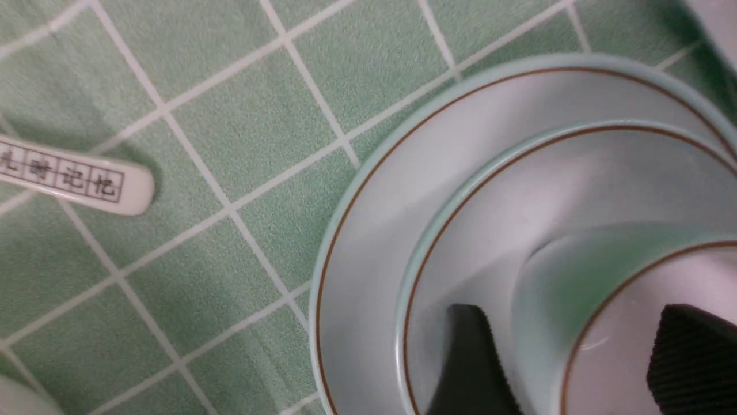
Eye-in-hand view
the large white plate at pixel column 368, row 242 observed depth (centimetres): 17
